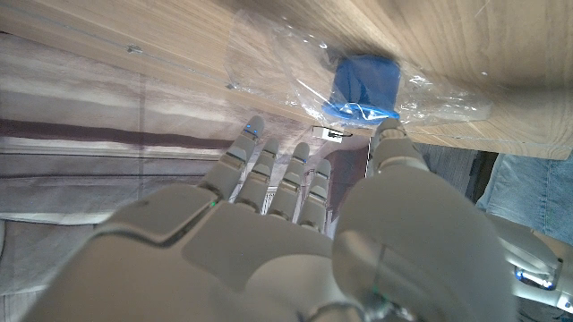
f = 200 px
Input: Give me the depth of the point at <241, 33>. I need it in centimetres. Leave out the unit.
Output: 19.6
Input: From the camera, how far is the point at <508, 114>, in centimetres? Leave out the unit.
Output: 25.4
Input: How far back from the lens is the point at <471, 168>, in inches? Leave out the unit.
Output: 59.1
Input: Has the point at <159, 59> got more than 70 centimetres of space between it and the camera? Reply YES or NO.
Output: NO.
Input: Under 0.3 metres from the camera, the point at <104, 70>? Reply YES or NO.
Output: NO.
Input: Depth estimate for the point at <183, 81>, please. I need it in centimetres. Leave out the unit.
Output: 52.8
